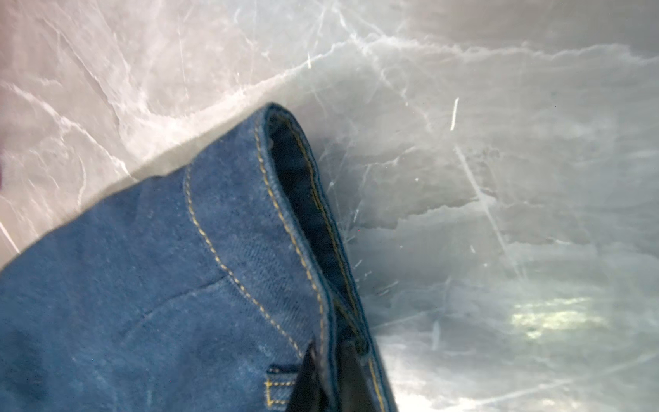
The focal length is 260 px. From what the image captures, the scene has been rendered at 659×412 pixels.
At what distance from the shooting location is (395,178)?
11.2 centimetres

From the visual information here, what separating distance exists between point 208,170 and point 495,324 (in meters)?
0.127

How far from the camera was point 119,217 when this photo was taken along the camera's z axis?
14.5 cm

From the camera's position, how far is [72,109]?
8.08 inches

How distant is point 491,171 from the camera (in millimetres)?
99

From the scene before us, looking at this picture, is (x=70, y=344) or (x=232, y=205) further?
(x=70, y=344)

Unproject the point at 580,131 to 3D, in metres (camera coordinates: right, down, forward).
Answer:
(0.086, -0.024, 0.089)

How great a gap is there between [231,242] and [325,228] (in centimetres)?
4.1

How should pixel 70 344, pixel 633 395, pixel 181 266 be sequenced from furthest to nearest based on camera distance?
pixel 70 344 → pixel 181 266 → pixel 633 395

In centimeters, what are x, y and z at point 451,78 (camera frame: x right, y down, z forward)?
(4.8, -4.8, 10.3)

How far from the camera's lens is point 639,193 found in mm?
83

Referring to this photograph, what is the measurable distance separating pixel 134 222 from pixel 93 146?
0.108 metres

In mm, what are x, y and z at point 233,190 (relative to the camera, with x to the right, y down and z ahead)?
(-38, -6, 104)

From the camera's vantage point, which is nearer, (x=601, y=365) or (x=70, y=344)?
(x=601, y=365)

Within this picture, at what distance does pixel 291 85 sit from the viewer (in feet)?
0.430

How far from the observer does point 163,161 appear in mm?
166

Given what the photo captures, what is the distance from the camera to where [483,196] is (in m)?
0.100

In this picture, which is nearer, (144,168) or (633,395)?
(633,395)

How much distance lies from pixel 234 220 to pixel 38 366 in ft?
0.701

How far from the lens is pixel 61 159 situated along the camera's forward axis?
0.212 meters

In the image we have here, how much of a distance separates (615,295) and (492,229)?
4.0 centimetres

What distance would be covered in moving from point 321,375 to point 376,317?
0.044 meters

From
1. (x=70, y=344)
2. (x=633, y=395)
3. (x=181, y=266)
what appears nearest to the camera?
(x=633, y=395)
